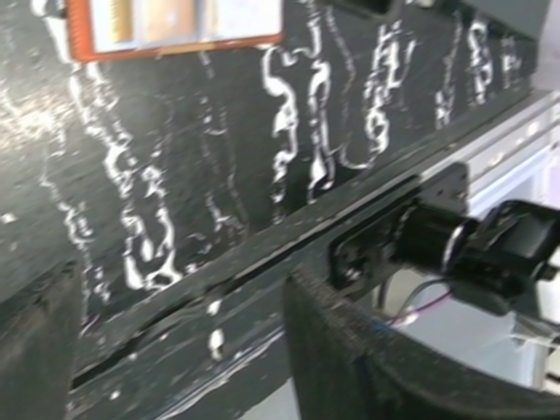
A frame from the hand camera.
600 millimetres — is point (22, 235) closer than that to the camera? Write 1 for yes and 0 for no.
1

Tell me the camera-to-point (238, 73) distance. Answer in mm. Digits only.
405

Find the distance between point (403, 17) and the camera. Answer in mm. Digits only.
511

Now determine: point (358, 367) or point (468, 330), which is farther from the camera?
point (468, 330)

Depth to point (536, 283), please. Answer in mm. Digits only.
461

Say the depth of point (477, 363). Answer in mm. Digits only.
776

